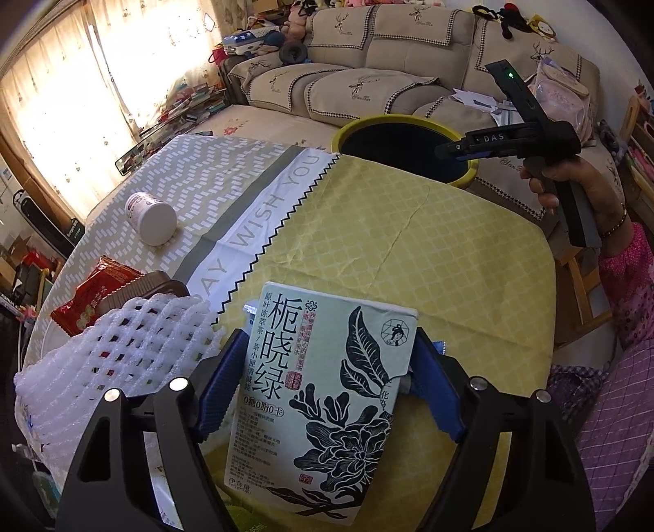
> camera to point x=418, y=224 longer than camera to point x=357, y=170? (yes/no)
no
> Camera-to-point x=134, y=185 range?
12 inches
> depth from camera for point x=317, y=145
48 inches
> If I'm looking through this camera, how far away is point x=249, y=200?
10 inches
> Distance of point x=237, y=161 relative to point x=249, y=200?
4 inches
> I want to know how far point x=237, y=161 is from the camera.
12 inches
